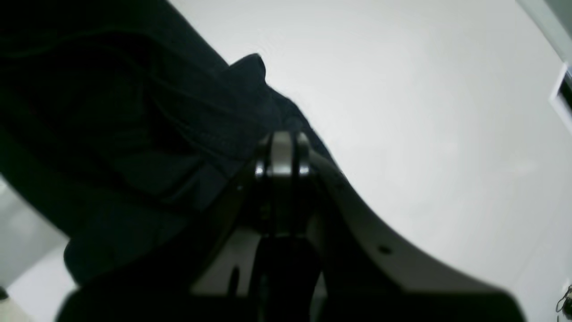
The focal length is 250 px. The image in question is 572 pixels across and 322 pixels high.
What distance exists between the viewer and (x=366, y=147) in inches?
11.47

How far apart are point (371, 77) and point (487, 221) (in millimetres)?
241

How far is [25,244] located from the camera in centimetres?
25.7

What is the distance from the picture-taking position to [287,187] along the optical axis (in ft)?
0.312

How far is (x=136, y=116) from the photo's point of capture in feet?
0.796

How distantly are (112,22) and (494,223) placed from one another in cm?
50.1

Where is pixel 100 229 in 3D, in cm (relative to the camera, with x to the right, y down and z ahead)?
(-17.7, 6.4, 23.1)

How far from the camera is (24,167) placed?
0.228 m

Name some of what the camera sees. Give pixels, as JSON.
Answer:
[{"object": "t-shirt", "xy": [134, 134]}]

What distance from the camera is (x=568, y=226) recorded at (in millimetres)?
333

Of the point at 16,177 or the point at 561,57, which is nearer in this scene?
the point at 16,177

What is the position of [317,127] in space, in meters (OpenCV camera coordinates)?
(0.035, -0.039, 0.283)

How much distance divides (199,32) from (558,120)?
481 mm

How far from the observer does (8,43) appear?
22.8 cm

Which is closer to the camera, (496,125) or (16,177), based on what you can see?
(16,177)

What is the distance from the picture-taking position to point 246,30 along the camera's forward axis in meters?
0.274

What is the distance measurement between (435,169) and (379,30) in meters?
0.182

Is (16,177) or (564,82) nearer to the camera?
(16,177)
